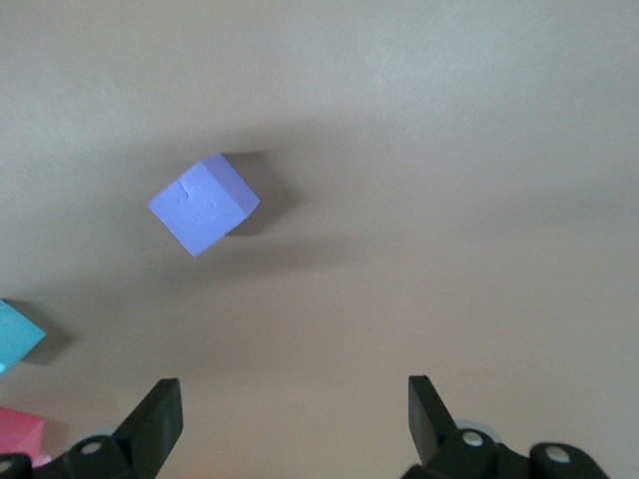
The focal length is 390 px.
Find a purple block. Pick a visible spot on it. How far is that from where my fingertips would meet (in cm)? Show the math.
Where the fingertips would meet: at (296, 381), depth ≈ 16.4 cm
Purple block: at (206, 205), depth ≈ 31.6 cm
Ahead = object depth - fingertip depth = 31.6 - 16.4 = 15.2 cm
Right of the fingertips ≈ -8.4 cm
Down from the fingertips ≈ -8.9 cm
Distance = √(ahead² + right² + down²) = √(15.2² + (-8.4)² + (-8.9)²) = 19.5 cm
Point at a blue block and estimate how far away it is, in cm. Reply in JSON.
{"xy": [15, 334], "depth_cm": 40.8}
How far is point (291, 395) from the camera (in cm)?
45.2
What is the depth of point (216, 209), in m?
0.317
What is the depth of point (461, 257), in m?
0.387
